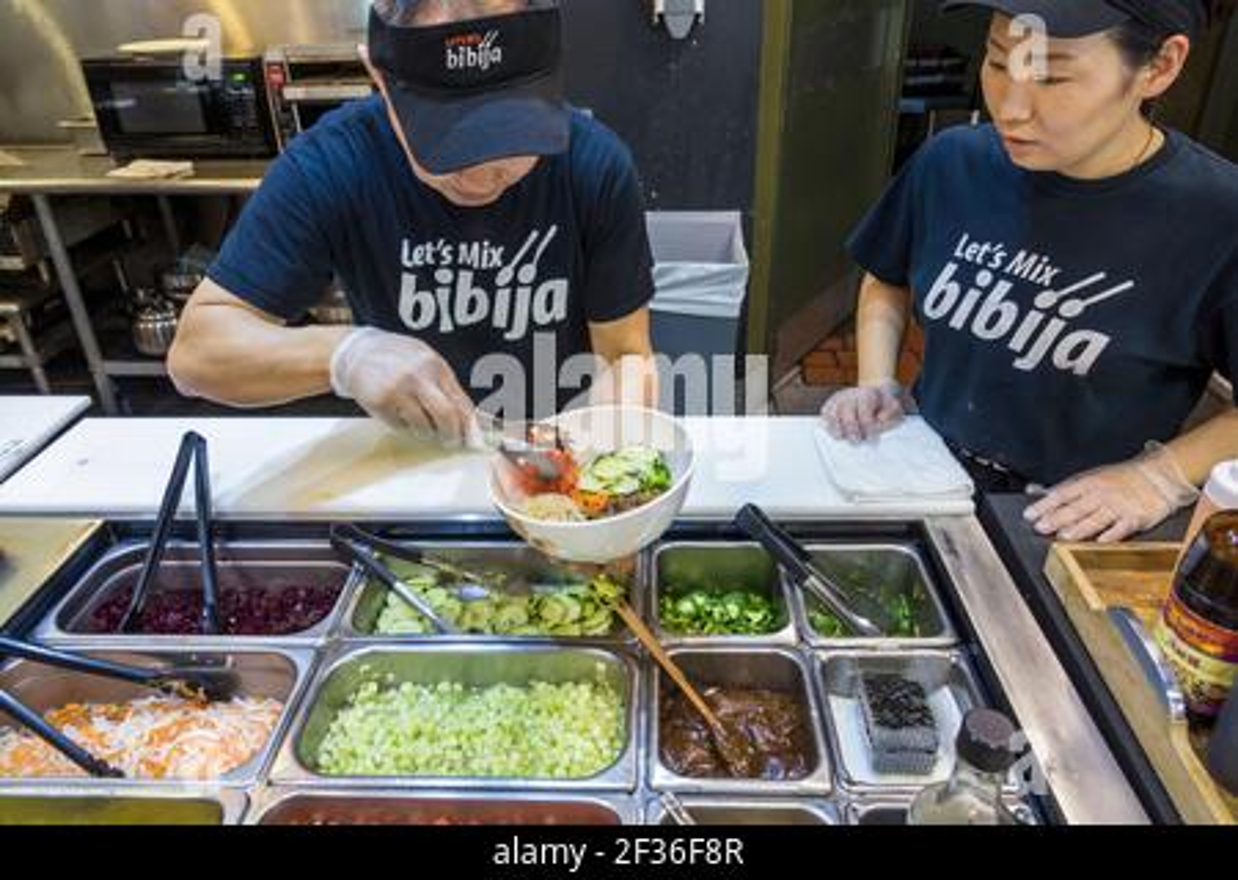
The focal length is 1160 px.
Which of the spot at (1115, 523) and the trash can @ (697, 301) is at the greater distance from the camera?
trash can @ (697, 301)

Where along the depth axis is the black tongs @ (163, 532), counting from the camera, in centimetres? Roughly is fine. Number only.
117

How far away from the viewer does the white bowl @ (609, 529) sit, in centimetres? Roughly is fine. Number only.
103

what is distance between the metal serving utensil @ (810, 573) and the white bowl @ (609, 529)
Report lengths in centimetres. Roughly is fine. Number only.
21

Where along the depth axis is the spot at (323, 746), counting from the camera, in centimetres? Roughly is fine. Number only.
104

